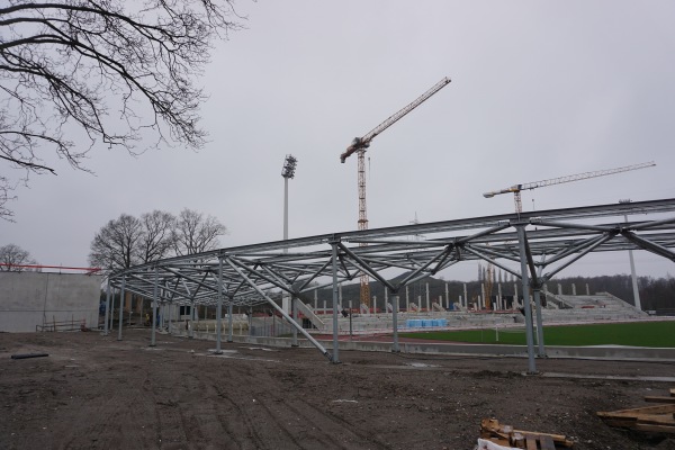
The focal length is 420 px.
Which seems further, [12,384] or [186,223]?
[186,223]

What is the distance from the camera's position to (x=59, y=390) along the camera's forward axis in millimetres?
9320

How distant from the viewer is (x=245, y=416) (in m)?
7.15

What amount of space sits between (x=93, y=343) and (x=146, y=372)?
622 inches

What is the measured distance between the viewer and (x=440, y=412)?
23.7ft

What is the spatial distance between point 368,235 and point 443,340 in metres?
15.3

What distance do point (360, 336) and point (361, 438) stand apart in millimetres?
27019

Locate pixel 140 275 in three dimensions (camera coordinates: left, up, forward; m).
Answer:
(13.54, -3.43, 28.86)

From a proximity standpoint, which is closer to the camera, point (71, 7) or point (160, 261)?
point (71, 7)

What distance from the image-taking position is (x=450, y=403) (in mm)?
7852

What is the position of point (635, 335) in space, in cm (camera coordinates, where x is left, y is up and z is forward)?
(-1894, -705, 2680)

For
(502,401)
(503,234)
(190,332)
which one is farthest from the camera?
(190,332)

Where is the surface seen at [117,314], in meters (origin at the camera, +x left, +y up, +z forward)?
(28.80, -11.71, 55.12)

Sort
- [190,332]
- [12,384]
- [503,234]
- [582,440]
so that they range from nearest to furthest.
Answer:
1. [582,440]
2. [12,384]
3. [503,234]
4. [190,332]

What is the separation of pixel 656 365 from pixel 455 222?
27.2 ft

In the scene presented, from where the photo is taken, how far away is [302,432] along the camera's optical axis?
6219 millimetres

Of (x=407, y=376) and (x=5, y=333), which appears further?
(x=5, y=333)

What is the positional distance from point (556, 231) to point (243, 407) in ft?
37.7

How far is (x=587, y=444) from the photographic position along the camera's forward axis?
555cm

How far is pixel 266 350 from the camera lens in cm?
2148

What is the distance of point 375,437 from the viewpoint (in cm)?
597

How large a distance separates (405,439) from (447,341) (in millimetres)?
21824

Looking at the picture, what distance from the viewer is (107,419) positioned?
7.01m
